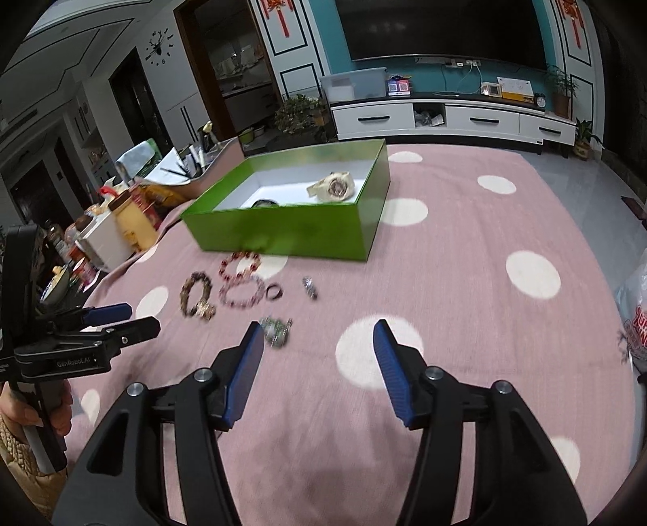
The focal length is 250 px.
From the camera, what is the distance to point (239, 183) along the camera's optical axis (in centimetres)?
44.8

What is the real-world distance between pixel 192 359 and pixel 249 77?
4.474 metres

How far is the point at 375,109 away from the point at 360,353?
1.802 meters

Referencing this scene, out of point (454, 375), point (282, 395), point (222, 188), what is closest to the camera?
point (454, 375)

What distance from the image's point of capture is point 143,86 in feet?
7.353

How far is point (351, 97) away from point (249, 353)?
6.299 ft

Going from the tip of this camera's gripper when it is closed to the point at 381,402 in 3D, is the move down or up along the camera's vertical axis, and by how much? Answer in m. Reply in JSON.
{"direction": "down", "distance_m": 0.067}

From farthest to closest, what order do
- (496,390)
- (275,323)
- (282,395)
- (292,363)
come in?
(275,323) → (292,363) → (282,395) → (496,390)

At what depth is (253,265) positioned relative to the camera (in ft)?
1.013

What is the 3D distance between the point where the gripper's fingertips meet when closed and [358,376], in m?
0.080

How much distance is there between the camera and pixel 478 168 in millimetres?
369

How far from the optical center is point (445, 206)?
31.0 centimetres

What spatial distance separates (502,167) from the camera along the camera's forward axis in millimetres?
358

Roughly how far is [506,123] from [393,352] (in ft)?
6.610

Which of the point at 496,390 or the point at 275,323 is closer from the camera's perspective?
the point at 496,390

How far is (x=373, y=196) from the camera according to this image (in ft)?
0.902

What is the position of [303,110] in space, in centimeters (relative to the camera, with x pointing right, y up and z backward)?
(-13.2, 124.2, -175.7)

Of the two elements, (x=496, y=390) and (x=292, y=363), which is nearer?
(x=496, y=390)

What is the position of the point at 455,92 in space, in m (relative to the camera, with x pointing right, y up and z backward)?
(1.090, 1.369, -1.425)

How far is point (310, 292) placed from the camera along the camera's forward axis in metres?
0.258

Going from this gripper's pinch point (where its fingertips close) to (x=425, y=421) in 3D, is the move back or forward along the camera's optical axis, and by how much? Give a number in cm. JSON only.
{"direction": "back", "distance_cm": 6.9}

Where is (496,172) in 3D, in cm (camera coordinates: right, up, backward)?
(32.4, 16.6, -35.0)

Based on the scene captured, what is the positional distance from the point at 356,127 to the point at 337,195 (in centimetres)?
160.2

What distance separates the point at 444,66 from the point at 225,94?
2.520 metres

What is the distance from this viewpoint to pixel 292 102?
1728 millimetres

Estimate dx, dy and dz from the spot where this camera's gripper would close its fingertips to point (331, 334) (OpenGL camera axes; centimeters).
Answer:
(0.9, -2.7, -8.7)
